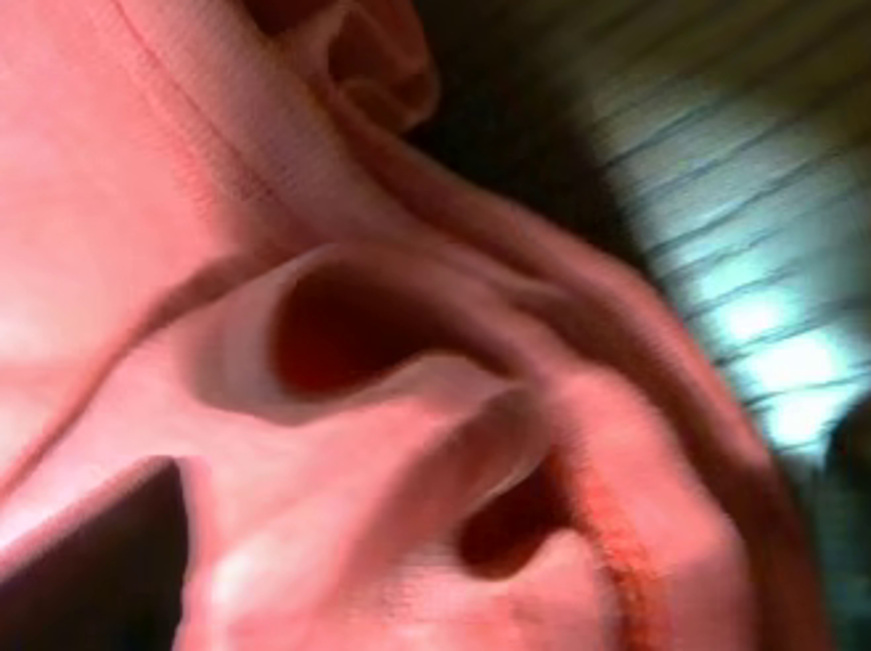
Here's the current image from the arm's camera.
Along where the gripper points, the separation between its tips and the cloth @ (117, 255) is 0.027 m.
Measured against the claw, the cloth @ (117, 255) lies left.
